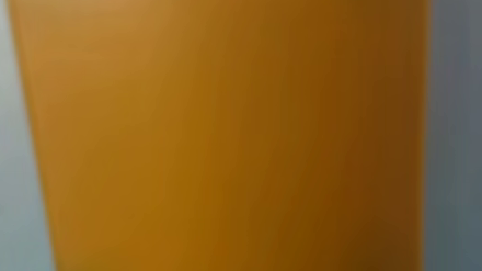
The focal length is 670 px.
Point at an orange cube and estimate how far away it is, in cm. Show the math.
Pixel: (225, 78)
Endpoints: (31, 130), (424, 108)
Span in the image = √((424 - 31)² + (130 - 108)²) = 394 px
Actual span ≈ 4.8 cm
Distance from the camera = focal length · actual span / span in the image = 670 · 4.8 / 394 = 8.2 cm
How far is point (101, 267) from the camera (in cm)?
8.9
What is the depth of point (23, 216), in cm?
11.9
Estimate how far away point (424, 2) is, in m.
0.079
